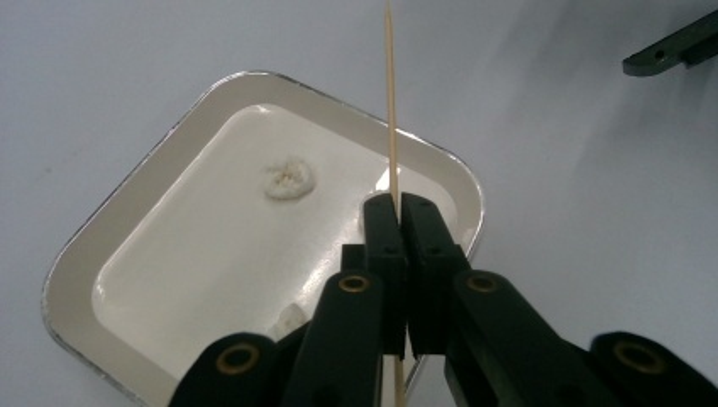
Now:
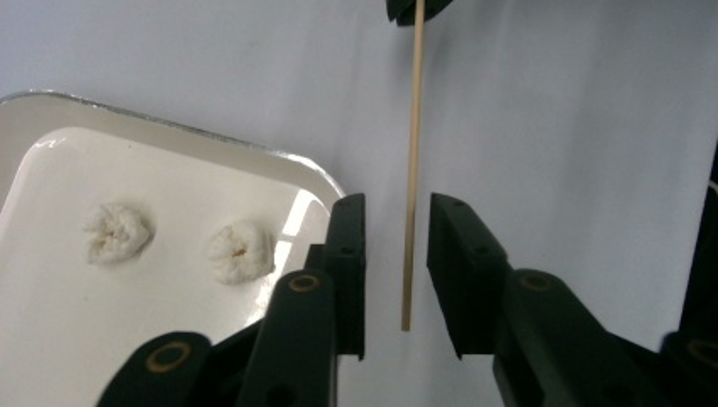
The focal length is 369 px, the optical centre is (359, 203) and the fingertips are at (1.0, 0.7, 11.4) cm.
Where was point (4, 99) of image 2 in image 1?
[243, 71]
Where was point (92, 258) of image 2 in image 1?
[270, 188]
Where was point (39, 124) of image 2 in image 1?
[253, 96]
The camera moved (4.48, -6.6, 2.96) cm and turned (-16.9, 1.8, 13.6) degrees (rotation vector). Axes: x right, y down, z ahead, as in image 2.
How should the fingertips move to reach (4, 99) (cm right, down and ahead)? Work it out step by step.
In image 1: (243, 71)
Lens distortion: small
Without the rotation = (243, 71) rotated by (16.9, -1.8, -13.6) degrees = (164, -31)
Shift in x = 164 - 4 = 160 px
Pixels from centre = 164 - 359 = -195 px
Depth = (focal length * move right - pixels from centre * move ahead) / shift = (369 * 4.48 - (-195) * 2.96) / 160 = (1653.12 - (-577.2)) / 160 = 2230.32 / 160 = 13.9 cm
Right of the camera: about -13.5 cm
Down from the camera: about -4.0 cm
From the fingertips = (right, down, depth) - fingertips = (-13.5, -4.0, 13.9) - (1.0, 0.7, 11.4) = (-14.5, -4.7, 2.5) cm
Between the fingers? no
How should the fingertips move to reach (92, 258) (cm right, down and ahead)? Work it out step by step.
In image 1: (270, 188)
Lens distortion: small
Without the rotation = (270, 188) rotated by (16.9, -1.8, -13.6) degrees = (238, 100)
Shift in y = 100 - 258 = -158 px
Pixels from centre = 100 - 203 = -103 px
Depth = (focal length * move down - pixels from centre * move ahead) / shift = (369 * (-6.6) - (-103) * 2.96) / (-158) = (-2435.4 - (-304.88)) / (-158) = -2130.52 / (-158) = 13.5 cm
Right of the camera = (x - centre x) * depth / focal length = (92 - 359) * 13.5 / 369 = -9.8 cm
Down from the camera = (y - centre y) * depth / focal length = (258 - 203) * 13.5 / 369 = 2.0 cm
From the fingertips = (right, down, depth) - fingertips = (-9.8, 2.0, 13.5) - (1.0, 0.7, 11.4) = (-10.8, 1.3, 2.1) cm
Between the fingers? no
